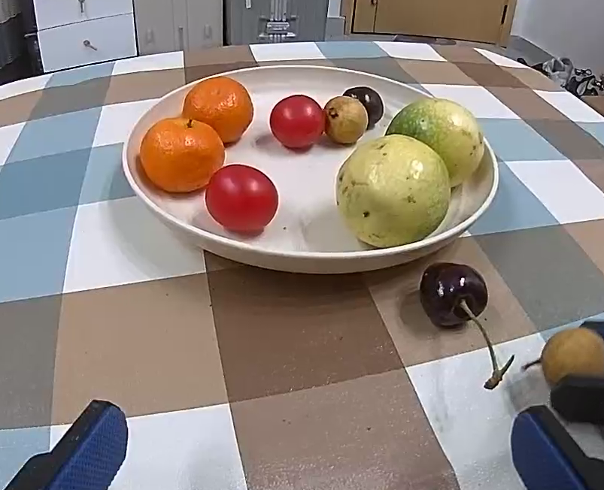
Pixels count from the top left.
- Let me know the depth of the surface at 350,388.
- ~17.9 cm
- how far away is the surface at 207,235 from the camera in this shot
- ~19.5 cm
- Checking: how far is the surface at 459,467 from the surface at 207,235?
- ~13.9 cm
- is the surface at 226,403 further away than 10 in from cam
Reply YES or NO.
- NO
